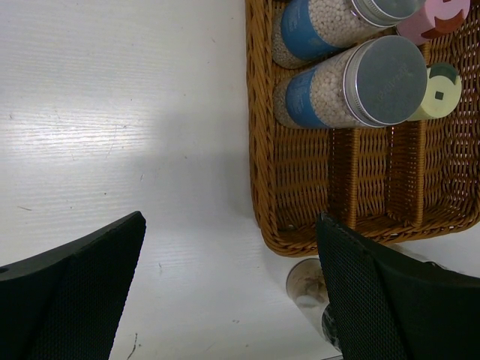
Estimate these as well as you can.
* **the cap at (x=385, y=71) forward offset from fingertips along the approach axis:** 94 millimetres.
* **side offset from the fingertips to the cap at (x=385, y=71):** 99 millimetres right.
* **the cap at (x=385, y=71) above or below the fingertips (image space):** Above.
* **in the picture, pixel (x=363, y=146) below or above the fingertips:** Above.
